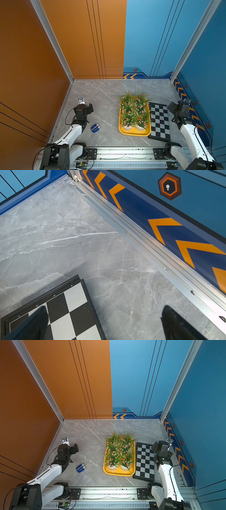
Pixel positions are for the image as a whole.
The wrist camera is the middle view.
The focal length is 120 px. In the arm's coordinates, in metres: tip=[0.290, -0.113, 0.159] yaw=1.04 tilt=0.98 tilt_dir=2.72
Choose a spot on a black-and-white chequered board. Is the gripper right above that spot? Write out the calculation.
Black-and-white chequered board: at (68, 315)
Going straight down, the gripper lands at: (116, 314)
Error right in the image ≈ -0.082 m
Error up in the image ≈ -0.003 m
Image right, in the arm's axes = (cos(yaw), sin(yaw)) = (cos(1.04), sin(1.04)) = (0.506, 0.862)
Image up, in the arm's axes = (-sin(yaw), cos(yaw)) = (-0.862, 0.506)
Move = error right × image right + error up × image up = -0.082 × (0.506, 0.862) + (-0.003) × (-0.862, 0.506) = (-0.039, -0.072) m
Target = tip + move = (0.290, -0.113) + (-0.039, -0.072) = (0.251, -0.185) m
Length of the move = √((-0.039)² + (-0.072)²) = 0.082 m
Lined up (within 0.02 m)? 0.082 ≥ 0.02, so no
